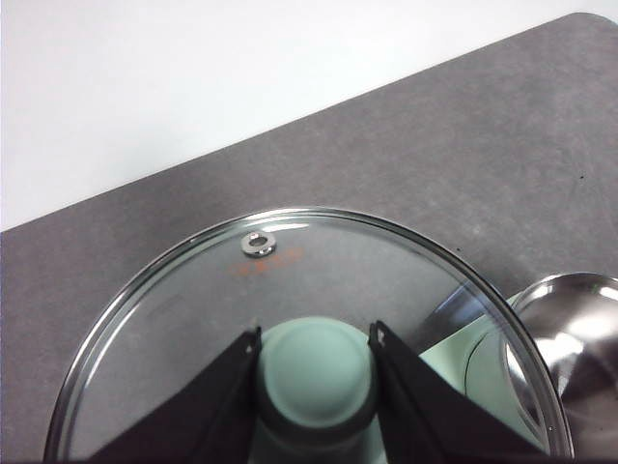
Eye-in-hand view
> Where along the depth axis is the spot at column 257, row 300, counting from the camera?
About 15.9cm.
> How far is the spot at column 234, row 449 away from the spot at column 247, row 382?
Around 1.3cm.
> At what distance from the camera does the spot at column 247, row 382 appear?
Approximately 9.9cm.
